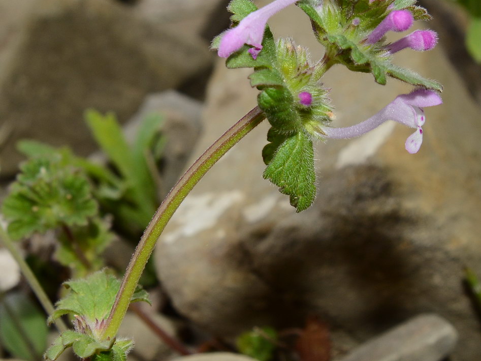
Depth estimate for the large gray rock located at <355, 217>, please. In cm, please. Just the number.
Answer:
15.8
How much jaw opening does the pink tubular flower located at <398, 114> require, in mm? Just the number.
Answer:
6
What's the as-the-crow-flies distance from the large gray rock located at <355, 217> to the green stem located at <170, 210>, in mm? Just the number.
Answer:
59
